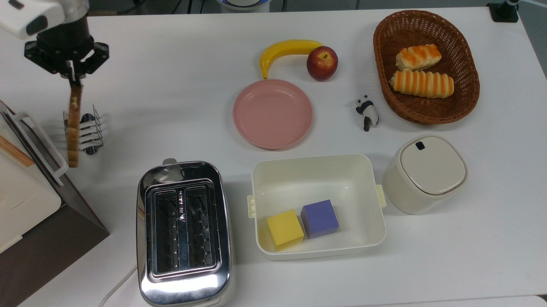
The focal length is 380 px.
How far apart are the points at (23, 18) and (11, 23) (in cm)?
1.5
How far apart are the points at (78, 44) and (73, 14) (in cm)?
6.4
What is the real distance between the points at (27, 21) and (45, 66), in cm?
16.1
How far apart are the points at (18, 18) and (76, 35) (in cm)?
9.1
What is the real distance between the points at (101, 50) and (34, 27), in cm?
14.1
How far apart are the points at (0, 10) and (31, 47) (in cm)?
12.4
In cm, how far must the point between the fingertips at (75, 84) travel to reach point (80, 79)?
2.3
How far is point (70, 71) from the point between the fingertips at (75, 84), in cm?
3.3
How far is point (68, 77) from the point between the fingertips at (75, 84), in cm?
3.4
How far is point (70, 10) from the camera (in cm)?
53.0
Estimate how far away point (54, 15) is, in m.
0.516
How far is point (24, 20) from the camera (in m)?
0.491
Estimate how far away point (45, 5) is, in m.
0.500
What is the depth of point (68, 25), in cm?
55.5
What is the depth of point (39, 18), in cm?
50.4
